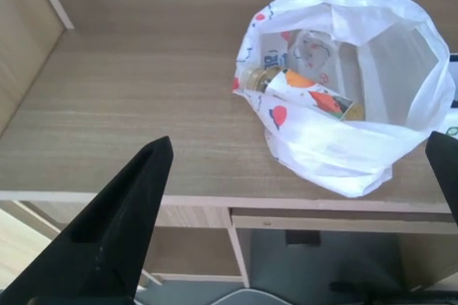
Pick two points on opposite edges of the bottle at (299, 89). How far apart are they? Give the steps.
Real size ≈ 17.9 cm
Endpoints: (243, 71), (361, 109)
Apparent size = √((361 - 243)² + (109 - 71)²) = 124 px
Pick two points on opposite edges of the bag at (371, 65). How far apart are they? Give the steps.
Real size ≈ 23.9 cm
Endpoints: (266, 131), (434, 26)
Apparent size = √((434 - 266)² + (131 - 26)²) = 198 px
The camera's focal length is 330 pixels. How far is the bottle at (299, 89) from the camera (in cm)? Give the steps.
Depth = focal length · real size / apparent size = 330 · 17.9 / 124 = 47.6 cm
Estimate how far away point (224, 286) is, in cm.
102.4
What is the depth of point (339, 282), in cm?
103.9
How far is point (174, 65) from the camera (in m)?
0.539
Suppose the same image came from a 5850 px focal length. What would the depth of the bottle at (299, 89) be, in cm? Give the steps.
Depth = focal length · real size / apparent size = 5850 · 17.9 / 124 = 844.5 cm
